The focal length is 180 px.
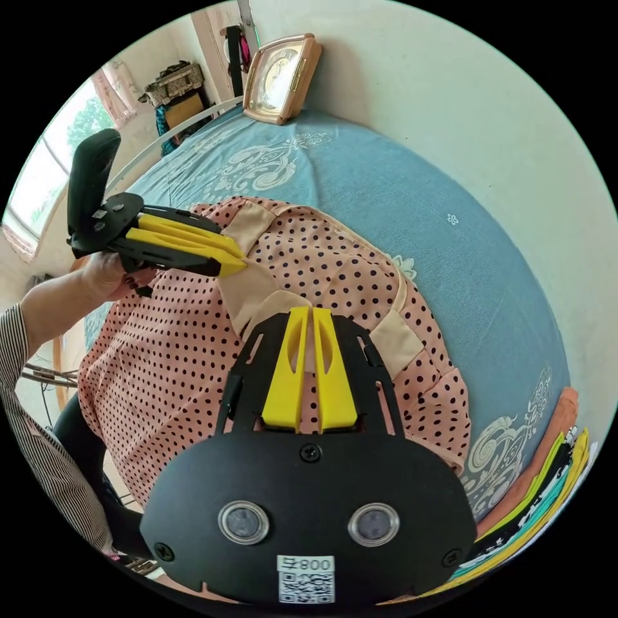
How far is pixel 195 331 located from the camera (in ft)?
0.643

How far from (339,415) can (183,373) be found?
0.214 meters

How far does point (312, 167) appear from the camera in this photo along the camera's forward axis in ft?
0.821

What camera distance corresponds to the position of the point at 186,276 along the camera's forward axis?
0.217 metres

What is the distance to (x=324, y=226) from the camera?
211 mm

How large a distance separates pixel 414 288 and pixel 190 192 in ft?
1.455

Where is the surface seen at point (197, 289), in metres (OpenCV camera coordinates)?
(-0.150, -0.035, 0.210)

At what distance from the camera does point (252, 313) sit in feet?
0.619

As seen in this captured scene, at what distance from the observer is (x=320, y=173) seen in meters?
0.244

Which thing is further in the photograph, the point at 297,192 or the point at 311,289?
the point at 297,192

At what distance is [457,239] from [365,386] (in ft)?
0.860

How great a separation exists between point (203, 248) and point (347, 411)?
163 mm

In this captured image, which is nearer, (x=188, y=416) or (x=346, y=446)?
(x=346, y=446)

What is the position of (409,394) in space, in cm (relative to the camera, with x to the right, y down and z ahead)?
(9.5, 7.6, 15.0)

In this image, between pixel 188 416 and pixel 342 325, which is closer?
pixel 342 325

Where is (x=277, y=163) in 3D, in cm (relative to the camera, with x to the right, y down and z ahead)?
(-6.2, -28.7, 26.7)

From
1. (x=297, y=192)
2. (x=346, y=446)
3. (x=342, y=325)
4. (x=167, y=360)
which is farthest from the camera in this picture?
(x=297, y=192)

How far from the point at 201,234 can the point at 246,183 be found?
19.8 cm

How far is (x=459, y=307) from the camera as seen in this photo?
6.85 inches

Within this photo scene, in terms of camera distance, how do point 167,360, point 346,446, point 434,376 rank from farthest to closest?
1. point 167,360
2. point 434,376
3. point 346,446

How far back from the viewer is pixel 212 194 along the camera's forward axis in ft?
0.871

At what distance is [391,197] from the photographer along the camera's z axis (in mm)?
220

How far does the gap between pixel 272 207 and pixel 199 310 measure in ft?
0.537
